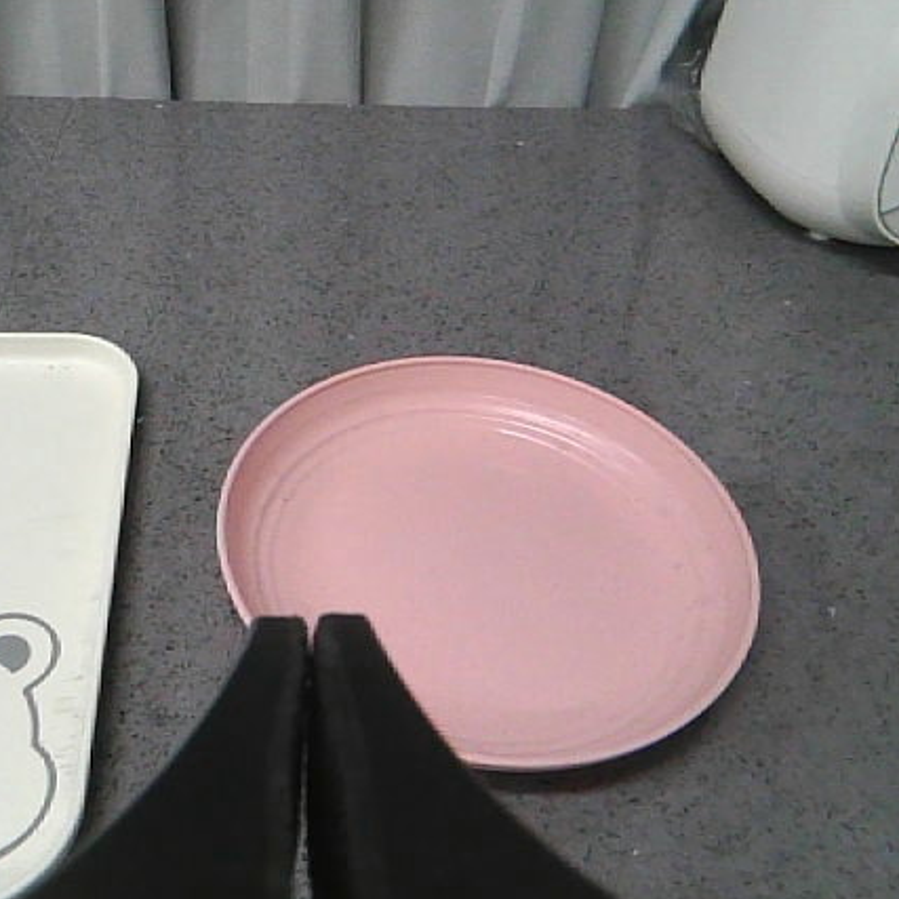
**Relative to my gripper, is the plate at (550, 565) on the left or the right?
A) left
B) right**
B)

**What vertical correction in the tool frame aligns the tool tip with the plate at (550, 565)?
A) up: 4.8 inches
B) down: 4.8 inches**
B)

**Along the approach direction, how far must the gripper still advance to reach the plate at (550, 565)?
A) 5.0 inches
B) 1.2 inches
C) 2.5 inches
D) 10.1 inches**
D)

